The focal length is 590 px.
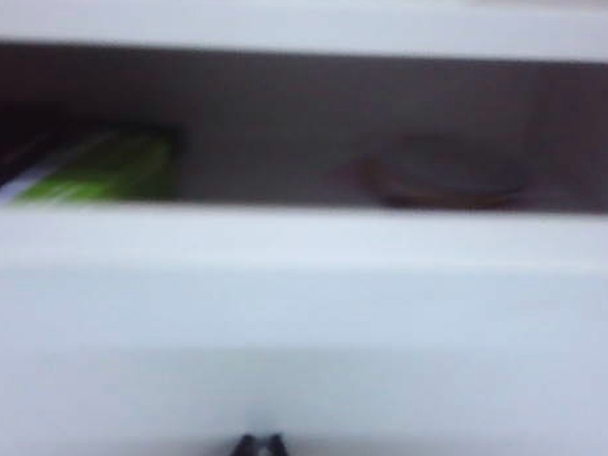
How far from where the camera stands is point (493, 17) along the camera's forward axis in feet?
0.71

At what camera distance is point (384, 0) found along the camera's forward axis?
0.23 meters

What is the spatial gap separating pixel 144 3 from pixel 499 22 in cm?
13.1

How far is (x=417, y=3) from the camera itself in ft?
0.73

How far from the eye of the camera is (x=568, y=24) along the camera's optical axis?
0.22m

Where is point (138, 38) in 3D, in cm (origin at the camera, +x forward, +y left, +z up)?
(21.9, 6.1, 6.9)

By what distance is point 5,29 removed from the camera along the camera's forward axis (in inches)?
8.55

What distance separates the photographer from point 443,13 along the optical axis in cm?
21.8

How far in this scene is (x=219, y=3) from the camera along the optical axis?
0.22m

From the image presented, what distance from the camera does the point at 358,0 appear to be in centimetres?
22.6

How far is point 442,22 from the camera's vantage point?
0.22 meters

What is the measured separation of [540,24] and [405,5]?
0.05 m

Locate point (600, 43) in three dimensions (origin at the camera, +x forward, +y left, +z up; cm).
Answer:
(22.2, -11.2, 7.0)

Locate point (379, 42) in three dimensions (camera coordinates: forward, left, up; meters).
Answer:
(0.221, -0.028, 0.070)
